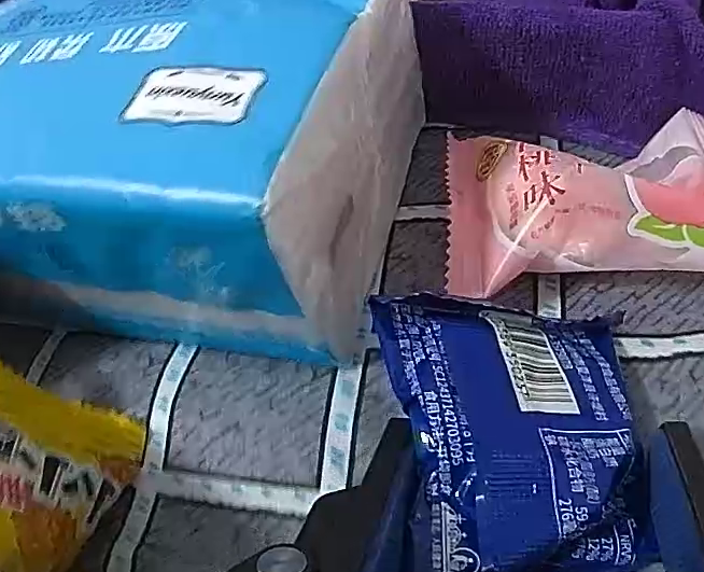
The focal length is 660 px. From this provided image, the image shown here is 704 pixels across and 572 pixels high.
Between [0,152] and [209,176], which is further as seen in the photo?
[0,152]

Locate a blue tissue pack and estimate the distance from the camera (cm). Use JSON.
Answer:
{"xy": [137, 139], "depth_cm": 11.6}

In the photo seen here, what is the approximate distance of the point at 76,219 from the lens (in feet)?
0.392

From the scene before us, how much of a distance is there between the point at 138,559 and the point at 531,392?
3.44 inches

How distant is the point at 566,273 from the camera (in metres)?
0.147

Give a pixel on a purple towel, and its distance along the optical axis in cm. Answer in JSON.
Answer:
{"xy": [580, 22], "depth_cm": 15.2}

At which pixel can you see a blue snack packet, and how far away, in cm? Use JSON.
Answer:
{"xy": [514, 454], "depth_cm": 10.5}

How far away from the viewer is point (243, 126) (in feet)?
0.367

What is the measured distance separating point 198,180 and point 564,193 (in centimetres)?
7.6

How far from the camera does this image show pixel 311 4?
13.3 cm

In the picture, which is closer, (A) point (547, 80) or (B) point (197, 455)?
(B) point (197, 455)

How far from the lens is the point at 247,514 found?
0.128m

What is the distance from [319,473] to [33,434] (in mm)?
60

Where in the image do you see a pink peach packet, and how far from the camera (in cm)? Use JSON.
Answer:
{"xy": [601, 214], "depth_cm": 13.1}

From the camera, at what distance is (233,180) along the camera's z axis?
106 millimetres

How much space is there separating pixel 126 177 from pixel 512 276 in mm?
80

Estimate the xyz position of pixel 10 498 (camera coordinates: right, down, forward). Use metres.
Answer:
(-0.062, 0.035, 0.101)

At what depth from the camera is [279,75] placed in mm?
119

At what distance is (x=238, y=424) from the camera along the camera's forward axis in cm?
14.0

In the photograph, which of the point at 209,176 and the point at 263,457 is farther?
the point at 263,457

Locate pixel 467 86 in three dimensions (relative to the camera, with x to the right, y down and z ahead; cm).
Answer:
(3.0, -5.5, 17.6)
